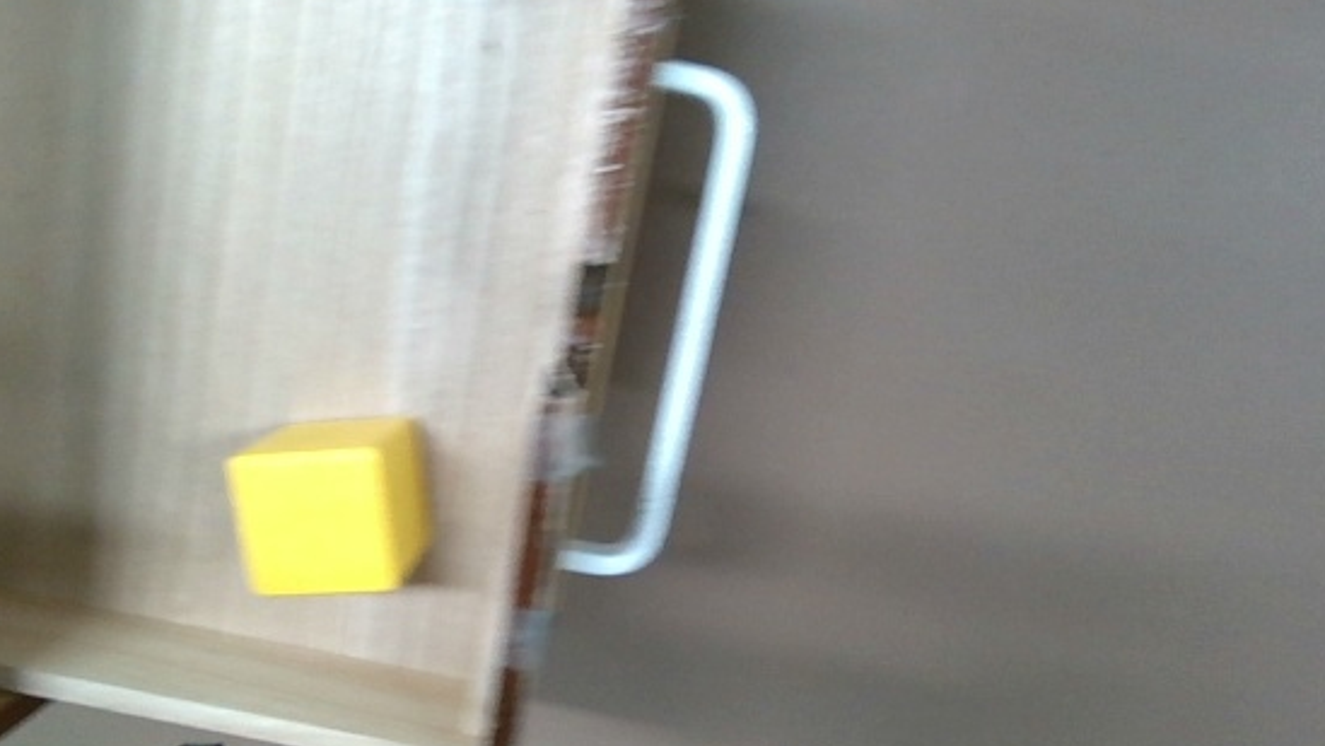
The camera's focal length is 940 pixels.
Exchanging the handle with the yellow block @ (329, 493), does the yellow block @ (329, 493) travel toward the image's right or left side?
Right.
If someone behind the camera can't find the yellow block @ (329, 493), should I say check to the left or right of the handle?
Left.
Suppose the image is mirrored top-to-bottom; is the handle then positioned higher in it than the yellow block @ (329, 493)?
No.
